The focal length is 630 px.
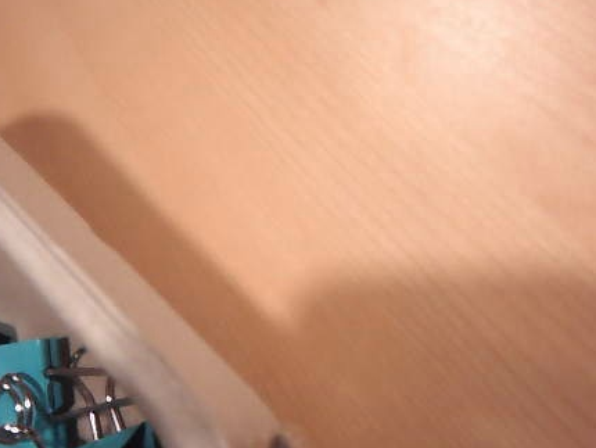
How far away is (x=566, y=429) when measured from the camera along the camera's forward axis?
11.9 centimetres

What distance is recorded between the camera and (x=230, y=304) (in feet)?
0.54

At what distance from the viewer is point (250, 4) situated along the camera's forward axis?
19.4 cm

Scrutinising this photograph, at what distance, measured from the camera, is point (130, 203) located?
191 millimetres

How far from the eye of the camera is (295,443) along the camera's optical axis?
0.468ft

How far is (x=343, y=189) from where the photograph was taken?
0.518ft

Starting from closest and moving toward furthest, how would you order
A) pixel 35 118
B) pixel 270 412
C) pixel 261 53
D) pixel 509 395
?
pixel 509 395 → pixel 270 412 → pixel 261 53 → pixel 35 118

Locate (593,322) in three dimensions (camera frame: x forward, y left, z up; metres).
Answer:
(0.122, -0.057, -0.019)

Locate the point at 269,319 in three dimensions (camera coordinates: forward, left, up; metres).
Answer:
(0.157, 0.007, -0.024)

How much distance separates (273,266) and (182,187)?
1.65 inches

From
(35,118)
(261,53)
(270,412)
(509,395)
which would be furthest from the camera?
(35,118)

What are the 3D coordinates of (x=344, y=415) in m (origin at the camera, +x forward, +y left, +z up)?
(0.140, -0.010, -0.042)

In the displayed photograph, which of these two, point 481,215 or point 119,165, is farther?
point 119,165

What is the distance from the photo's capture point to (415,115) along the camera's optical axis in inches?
6.08

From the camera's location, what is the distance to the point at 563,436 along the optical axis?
11.9 cm

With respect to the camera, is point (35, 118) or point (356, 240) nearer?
point (356, 240)

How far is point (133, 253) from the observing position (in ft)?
0.60

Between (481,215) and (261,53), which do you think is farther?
(261,53)

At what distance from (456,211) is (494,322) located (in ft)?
0.09

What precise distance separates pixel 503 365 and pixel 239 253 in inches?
2.84

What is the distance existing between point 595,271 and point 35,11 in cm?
22.5

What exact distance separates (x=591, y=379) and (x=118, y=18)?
18.7 centimetres

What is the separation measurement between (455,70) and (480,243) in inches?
1.76
